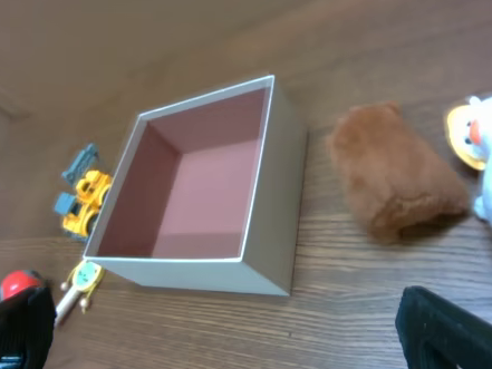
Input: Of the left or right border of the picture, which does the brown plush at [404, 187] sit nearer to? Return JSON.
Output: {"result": "right"}
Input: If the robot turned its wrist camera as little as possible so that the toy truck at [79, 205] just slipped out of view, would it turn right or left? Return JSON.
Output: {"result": "right"}
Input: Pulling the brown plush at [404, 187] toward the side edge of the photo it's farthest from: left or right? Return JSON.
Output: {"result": "left"}
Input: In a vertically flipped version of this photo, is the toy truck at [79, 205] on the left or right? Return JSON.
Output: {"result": "left"}
